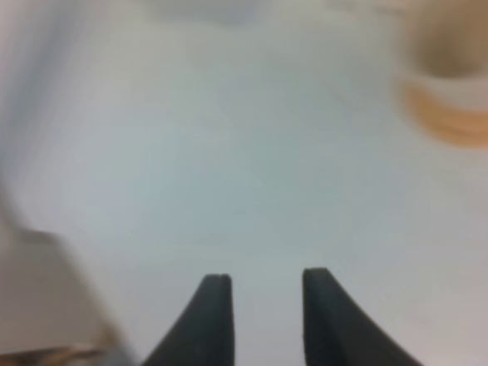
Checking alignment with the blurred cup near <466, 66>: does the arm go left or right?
right
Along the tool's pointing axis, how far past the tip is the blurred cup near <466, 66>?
0.14 metres
